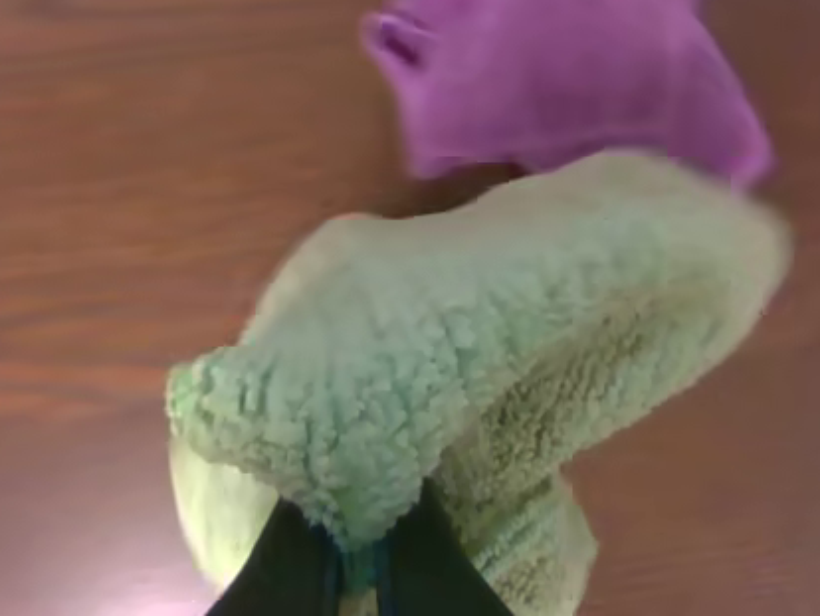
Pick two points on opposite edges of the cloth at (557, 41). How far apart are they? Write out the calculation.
Physical size ~ 17.2 cm
Edges: (365, 35), (715, 46)
Size in pixels = sqrt((715 - 365)**2 + (46 - 35)**2) = 350 px
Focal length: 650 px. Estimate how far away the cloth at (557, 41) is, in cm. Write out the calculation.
Depth = focal length * physical size / size in pixels = 650 * 17.2 / 350 = 31.9 cm
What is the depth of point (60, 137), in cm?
37.1
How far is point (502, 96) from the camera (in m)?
0.309
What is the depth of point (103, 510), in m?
0.331
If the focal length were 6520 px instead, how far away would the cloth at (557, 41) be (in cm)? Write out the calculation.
Depth = focal length * physical size / size in pixels = 6520 * 17.2 / 350 = 320.4 cm
